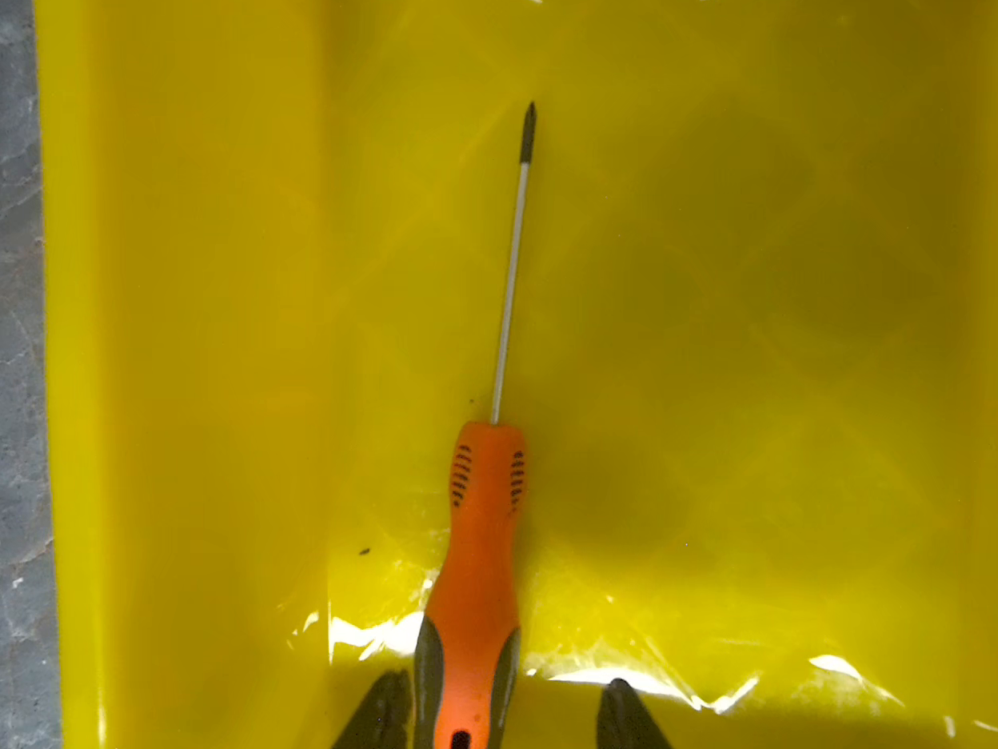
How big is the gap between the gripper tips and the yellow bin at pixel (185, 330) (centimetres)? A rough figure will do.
That's about 8cm.
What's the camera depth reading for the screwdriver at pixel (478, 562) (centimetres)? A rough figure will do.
12cm or so.
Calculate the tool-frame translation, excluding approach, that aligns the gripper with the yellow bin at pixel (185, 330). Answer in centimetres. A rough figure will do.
It's 6cm left and 5cm up.
